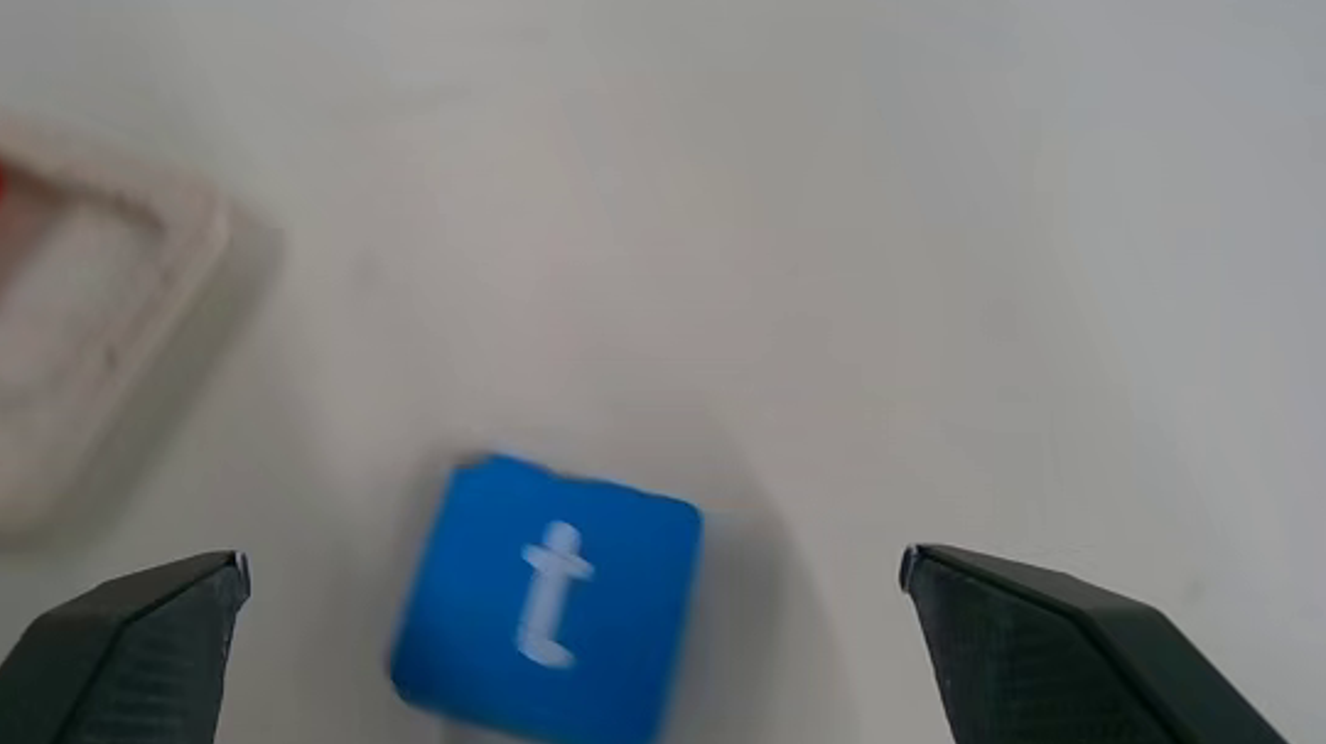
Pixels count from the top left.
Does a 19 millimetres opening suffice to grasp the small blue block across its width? no
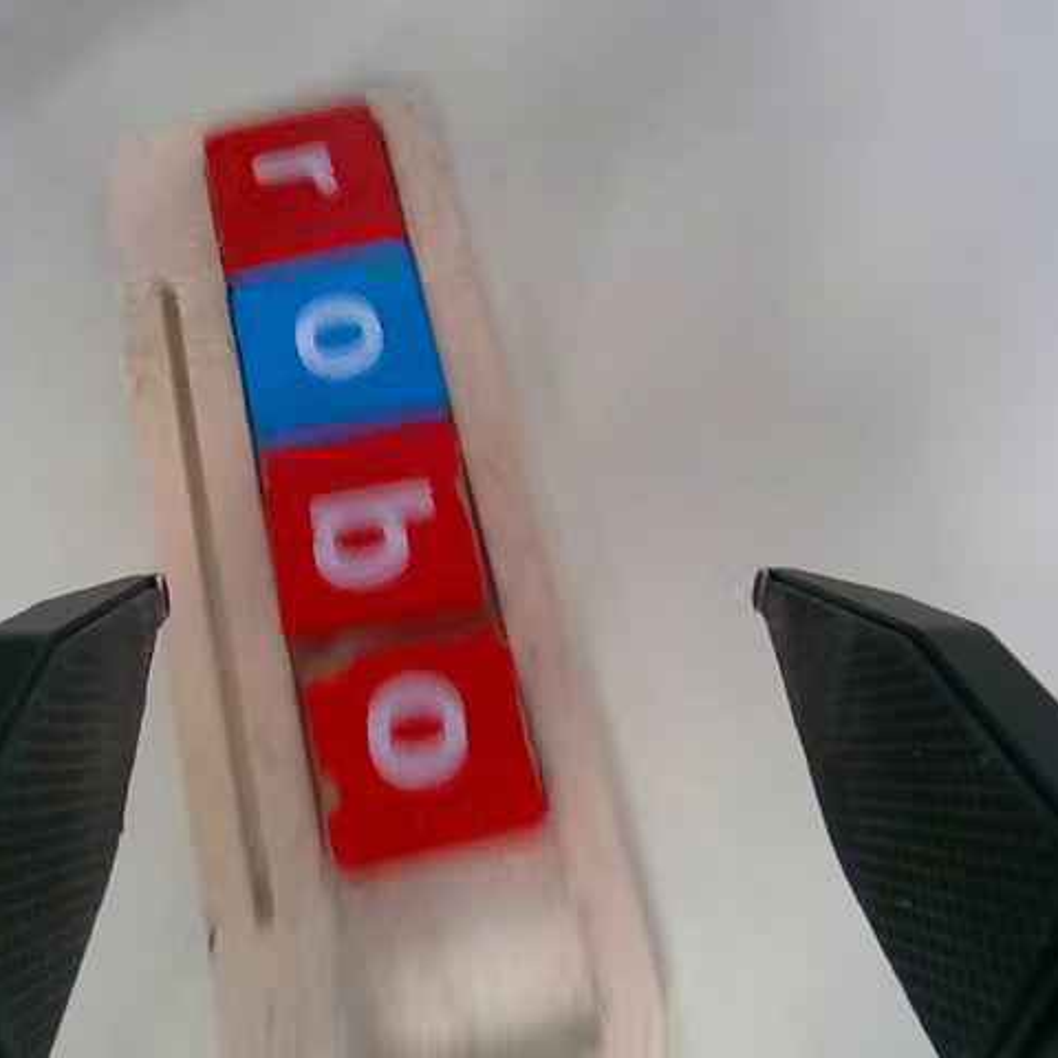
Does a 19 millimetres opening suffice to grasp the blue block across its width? no
